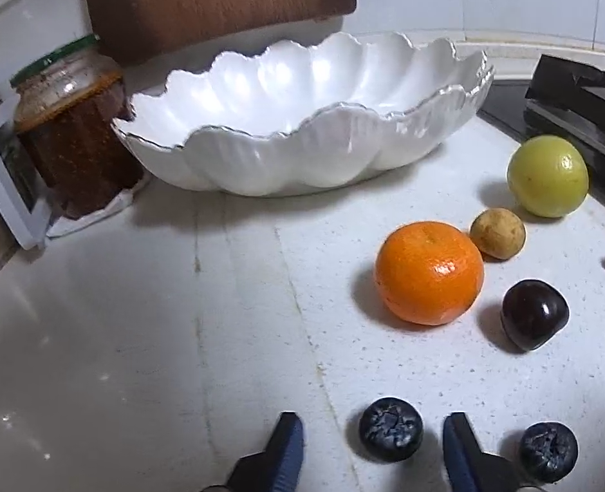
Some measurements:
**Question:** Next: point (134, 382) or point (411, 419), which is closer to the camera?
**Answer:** Point (411, 419), by the look of it.

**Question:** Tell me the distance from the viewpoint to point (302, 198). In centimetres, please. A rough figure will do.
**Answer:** The camera is 26 centimetres from point (302, 198).

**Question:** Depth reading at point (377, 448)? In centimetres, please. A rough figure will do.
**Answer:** Roughly 11 centimetres from the viewpoint.

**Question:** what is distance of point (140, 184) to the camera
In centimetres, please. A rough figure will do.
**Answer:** About 32 centimetres.

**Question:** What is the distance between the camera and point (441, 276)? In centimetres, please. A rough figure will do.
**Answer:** Its depth is about 14 centimetres.

